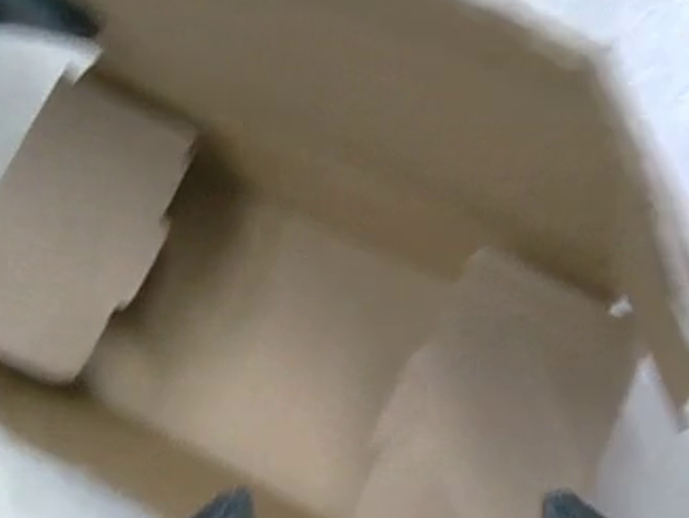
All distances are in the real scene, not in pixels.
* **point (55, 227) ↔ point (623, 40) distance:** 19.7cm
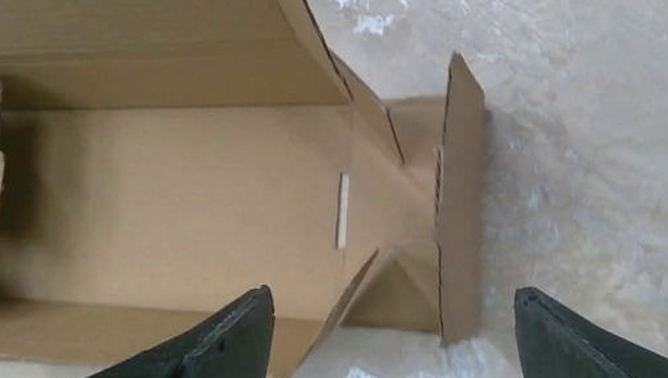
* **point (95, 97) ↔ point (133, 221) distance:** 5.9cm
